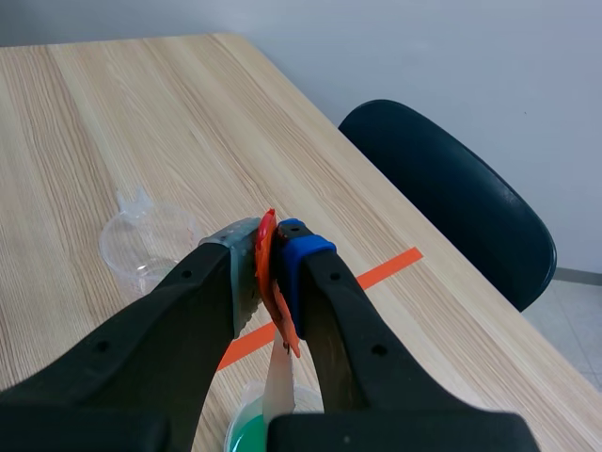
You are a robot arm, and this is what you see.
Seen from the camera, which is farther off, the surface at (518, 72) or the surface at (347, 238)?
the surface at (518, 72)
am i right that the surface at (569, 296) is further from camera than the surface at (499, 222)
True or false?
true
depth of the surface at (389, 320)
45.5 centimetres
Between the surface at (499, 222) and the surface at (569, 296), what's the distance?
130.9 centimetres
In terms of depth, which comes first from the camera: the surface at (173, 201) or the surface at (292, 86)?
the surface at (173, 201)
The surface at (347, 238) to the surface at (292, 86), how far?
38.7 centimetres
